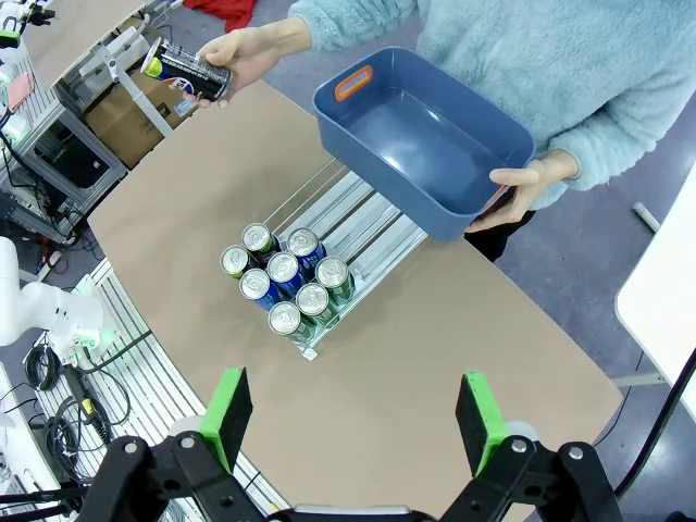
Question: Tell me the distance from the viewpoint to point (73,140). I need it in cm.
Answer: 182.7 centimetres

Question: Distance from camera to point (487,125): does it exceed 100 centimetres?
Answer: No

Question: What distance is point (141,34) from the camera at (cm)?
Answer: 188.6 centimetres

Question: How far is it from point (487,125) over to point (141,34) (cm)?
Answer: 238.1 centimetres

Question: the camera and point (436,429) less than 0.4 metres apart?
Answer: No

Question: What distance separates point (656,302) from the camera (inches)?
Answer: 26.4 inches

